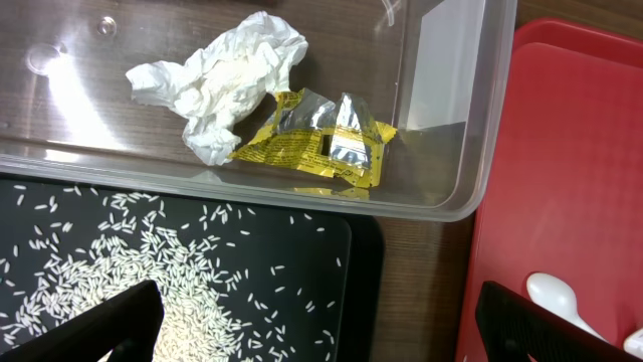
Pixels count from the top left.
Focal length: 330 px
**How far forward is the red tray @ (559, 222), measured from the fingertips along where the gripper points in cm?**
16.4 cm

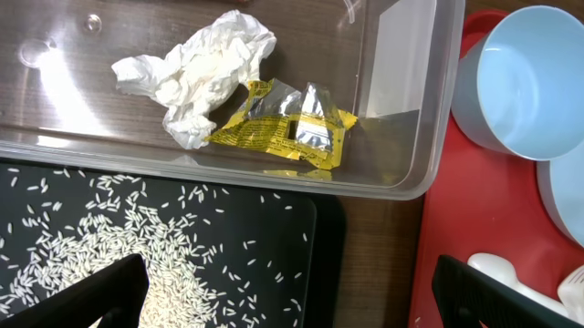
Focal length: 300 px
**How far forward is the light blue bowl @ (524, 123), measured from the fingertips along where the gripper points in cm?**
19.5 cm

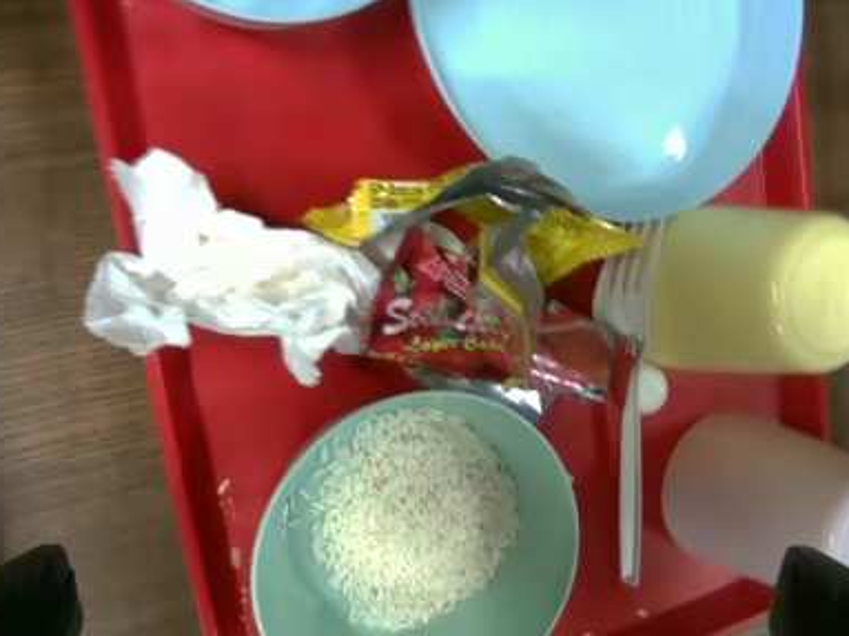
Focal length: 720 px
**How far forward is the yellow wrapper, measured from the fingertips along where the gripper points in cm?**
18.2 cm

